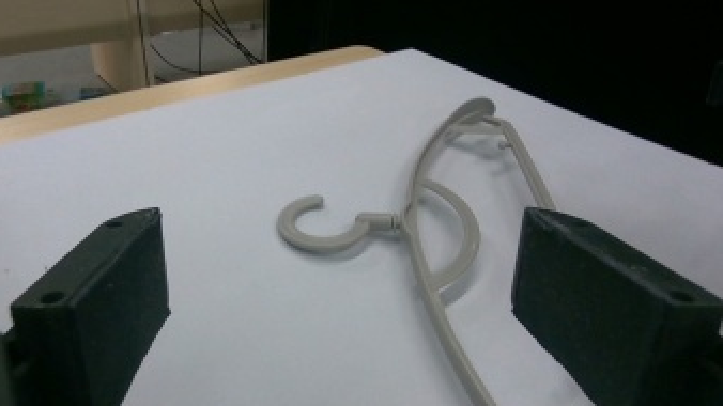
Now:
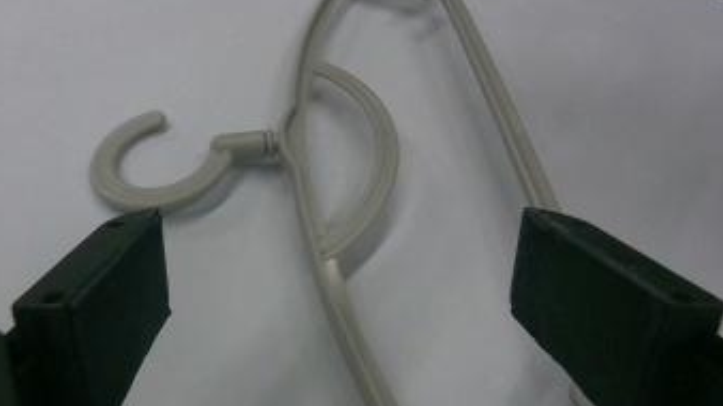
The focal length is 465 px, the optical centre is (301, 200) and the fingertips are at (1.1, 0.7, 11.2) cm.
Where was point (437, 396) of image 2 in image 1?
[503, 384]
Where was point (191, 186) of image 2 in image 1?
[343, 240]
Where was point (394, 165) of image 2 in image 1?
[476, 245]
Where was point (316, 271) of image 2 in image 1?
[425, 296]
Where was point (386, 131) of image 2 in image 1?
[471, 223]
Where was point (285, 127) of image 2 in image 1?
[404, 213]
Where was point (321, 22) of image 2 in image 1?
[428, 155]
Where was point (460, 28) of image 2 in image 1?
[525, 169]
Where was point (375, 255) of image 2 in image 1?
[463, 297]
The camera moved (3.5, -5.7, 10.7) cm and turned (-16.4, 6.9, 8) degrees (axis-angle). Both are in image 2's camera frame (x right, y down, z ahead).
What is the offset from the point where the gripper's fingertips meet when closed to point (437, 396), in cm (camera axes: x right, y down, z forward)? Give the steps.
Same point in image 1: (503, 384)
Lens distortion: small
Without the rotation = (503, 384) rotated by (16.4, -6.9, -8) degrees = (442, 215)
Parallax in y = 215 − 396 = -181 px
Pixels from centre = 215 − 200 = 15 px
Depth = (focal length × move down − pixels from centre × move ahead) / parallax = (465 × (-5.7) − 15 × 10.7) / (-181) = (-2650.5 − 160.5) / (-181) = -2811 / (-181) = 15.5 cm
Right of the camera = (x − centre x) × depth / focal length = (437 − 301) × 15.5 / 465 = 4.5 cm
Down from the camera = (y − centre y) × depth / focal length = (396 − 200) × 15.5 / 465 = 6.5 cm
From the fingertips = (right, down, depth) − fingertips = (4.5, 6.5, 15.5) − (1.1, 0.7, 11.2) = (3.4, 5.8, 4.3) cm
Between the fingers? no
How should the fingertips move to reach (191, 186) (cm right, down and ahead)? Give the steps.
Same point in image 1: (343, 240)
Lens distortion: small
Without the rotation = (343, 240) rotated by (16.4, -6.9, -8) degrees = (283, 104)
Parallax in x = 283 − 191 = 92 px
Pixels from centre = 283 − 301 = -18 px
Depth = (focal length × move right − pixels from centre × move ahead) / parallax = (465 × 3.5 − (-18) × 10.7) / 92 = (1627.5 − (-192.6)) / 92 = 1820.1 / 92 = 19.8 cm
Right of the camera = (x − centre x) × depth / focal length = (191 − 301) × 19.8 / 465 = -4.7 cm
Down from the camera = (y − centre y) × depth / focal length = (186 − 200) × 19.8 / 465 = -0.6 cm
From the fingertips = (right, down, depth) − fingertips = (-4.7, -0.6, 19.8) − (1.1, 0.7, 11.2) = (-5.8, -1.3, 8.6) cm
Between the fingers? no
